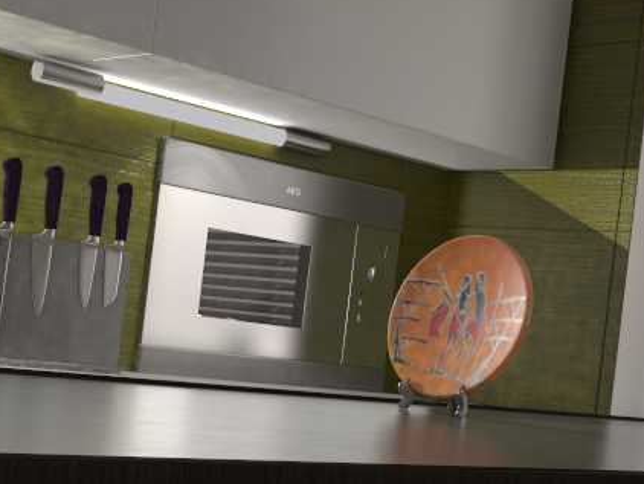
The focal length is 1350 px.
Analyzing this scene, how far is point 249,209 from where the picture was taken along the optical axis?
288 cm

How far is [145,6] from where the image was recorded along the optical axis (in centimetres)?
233

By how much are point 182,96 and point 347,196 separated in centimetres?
49

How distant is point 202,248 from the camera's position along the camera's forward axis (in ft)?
9.20

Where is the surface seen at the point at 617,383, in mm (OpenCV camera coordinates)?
(630, 302, 2839)

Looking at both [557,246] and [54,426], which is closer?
[54,426]

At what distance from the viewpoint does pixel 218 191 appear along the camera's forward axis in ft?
9.27

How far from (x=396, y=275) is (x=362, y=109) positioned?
0.63 metres

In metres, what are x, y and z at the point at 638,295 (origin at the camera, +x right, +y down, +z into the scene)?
(0.68, 0.11, 2.88)

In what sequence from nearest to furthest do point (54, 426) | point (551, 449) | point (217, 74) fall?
point (54, 426) < point (551, 449) < point (217, 74)

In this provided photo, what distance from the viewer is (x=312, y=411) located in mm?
1177

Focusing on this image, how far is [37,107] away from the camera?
8.47 feet

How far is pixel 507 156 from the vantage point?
9.59 ft

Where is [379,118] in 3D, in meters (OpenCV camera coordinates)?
(0.11, -0.24, 2.67)

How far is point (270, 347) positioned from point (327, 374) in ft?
0.56

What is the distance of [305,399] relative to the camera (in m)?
1.39

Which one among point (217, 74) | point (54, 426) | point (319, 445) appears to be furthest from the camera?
point (217, 74)

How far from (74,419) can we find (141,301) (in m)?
1.93

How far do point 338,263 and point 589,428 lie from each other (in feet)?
5.28

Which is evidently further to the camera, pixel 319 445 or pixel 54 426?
pixel 319 445

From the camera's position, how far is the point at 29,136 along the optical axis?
2571 mm

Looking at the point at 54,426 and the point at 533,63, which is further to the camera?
the point at 533,63

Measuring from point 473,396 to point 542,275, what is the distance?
335 millimetres
